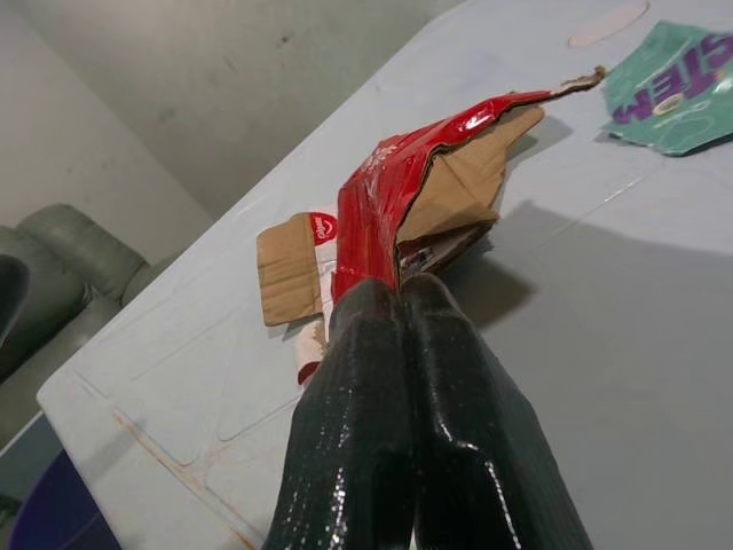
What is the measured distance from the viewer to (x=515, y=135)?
0.23 meters

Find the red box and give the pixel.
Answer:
(401,211)

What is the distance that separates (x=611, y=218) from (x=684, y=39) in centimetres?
9.5

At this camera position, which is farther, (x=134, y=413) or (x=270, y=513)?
(x=134, y=413)

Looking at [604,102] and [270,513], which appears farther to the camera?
[604,102]

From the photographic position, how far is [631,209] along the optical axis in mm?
163

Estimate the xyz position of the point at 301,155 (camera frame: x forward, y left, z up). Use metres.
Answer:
(0.528, 0.072, 0.128)

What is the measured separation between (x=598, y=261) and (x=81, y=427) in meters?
0.31

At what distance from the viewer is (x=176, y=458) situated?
20.8 centimetres

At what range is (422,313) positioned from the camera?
0.08m

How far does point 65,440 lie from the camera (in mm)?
294

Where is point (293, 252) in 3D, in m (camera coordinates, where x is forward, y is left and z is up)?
(0.255, 0.039, 0.009)

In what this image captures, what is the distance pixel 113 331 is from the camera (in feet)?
1.37

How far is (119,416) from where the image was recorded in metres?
0.28

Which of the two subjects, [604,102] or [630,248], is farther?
[604,102]

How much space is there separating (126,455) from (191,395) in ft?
0.14

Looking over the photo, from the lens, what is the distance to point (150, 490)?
201 mm

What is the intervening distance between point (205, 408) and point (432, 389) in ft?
0.63
